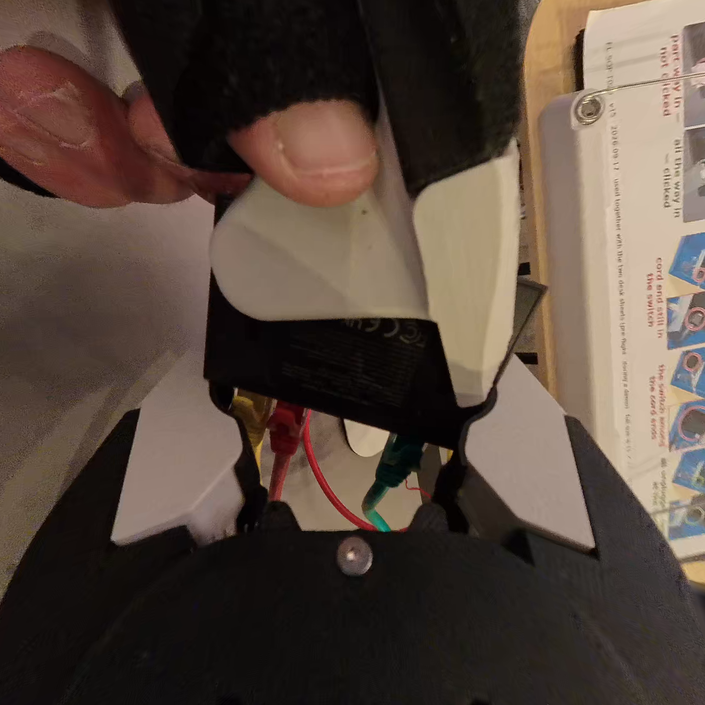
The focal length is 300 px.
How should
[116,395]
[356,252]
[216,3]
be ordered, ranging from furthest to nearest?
1. [116,395]
2. [356,252]
3. [216,3]

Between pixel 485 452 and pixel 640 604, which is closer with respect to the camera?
pixel 640 604

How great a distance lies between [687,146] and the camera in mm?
137

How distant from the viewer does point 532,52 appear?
0.137 meters

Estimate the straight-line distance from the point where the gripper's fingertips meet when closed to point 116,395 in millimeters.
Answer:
138

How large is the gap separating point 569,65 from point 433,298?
170 mm

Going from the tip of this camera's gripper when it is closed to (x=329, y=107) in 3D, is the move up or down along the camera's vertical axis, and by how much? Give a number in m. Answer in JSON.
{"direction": "up", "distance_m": 0.019}

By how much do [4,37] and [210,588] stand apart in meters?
0.248

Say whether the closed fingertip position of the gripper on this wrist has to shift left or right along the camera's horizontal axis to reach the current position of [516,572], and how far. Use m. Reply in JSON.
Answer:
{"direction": "right", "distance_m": 0.026}

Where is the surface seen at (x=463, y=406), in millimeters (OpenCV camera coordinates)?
(29, 14, 76)

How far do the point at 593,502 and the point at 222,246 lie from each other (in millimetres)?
94

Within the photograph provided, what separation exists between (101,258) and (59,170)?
117 mm

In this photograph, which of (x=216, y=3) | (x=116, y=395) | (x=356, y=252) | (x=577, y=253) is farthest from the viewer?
(x=116, y=395)

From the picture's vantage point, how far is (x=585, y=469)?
0.068 m

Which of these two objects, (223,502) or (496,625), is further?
(223,502)

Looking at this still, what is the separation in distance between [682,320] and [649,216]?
2.22 inches

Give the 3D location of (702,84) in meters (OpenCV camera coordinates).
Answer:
(0.157, -0.120, 0.133)

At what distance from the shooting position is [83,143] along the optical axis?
0.064 meters

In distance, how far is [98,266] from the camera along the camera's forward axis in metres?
0.160

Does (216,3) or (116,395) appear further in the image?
(116,395)

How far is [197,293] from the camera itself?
0.626ft

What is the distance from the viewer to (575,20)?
132 millimetres

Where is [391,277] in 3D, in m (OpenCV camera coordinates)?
(0.007, -0.014, 0.057)

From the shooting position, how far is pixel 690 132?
5.35 inches

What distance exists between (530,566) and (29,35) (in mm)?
280

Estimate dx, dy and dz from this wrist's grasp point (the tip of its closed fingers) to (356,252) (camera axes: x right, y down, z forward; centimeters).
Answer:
(0.0, -0.4, -9.6)

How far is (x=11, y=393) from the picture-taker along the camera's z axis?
0.457ft
